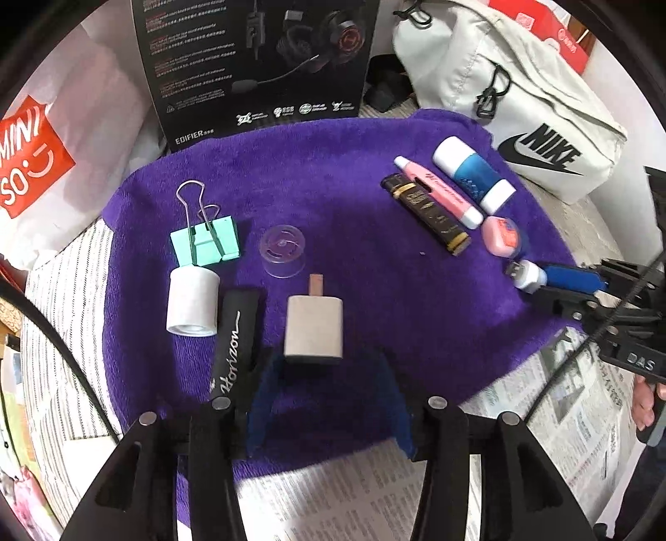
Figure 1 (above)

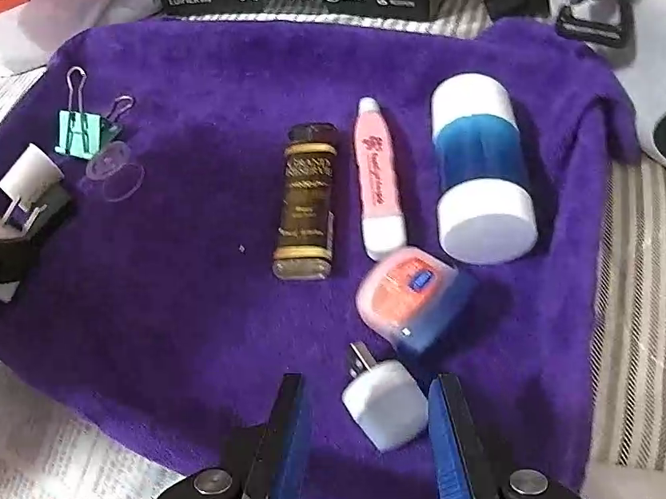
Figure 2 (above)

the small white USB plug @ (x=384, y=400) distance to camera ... 15 cm
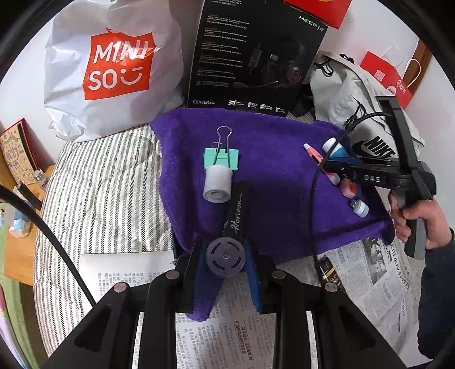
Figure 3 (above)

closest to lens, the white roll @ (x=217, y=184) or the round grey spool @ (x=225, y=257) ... the round grey spool
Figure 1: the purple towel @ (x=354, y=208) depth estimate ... 18 cm
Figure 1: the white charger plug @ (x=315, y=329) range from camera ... 11 cm
